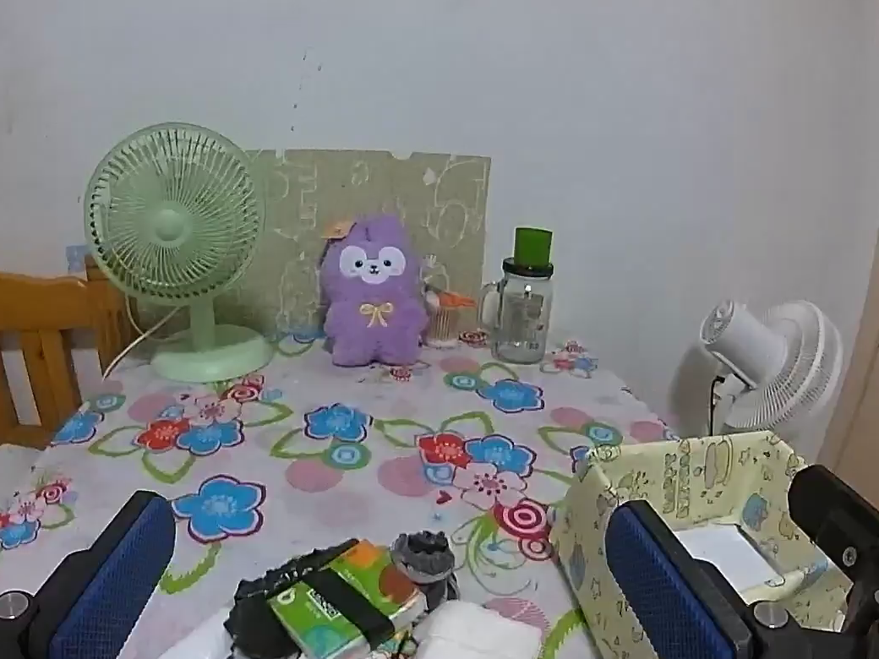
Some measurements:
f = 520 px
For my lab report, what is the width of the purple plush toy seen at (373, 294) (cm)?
Approx. 13.9 cm.

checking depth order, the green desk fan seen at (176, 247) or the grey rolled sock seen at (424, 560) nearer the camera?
The grey rolled sock.

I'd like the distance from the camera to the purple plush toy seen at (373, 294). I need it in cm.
Approx. 69.6 cm.

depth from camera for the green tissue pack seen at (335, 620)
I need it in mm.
Approx. 254 mm.

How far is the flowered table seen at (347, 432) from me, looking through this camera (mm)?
Approx. 546 mm.

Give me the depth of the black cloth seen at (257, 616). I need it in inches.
Approx. 10.4 in.

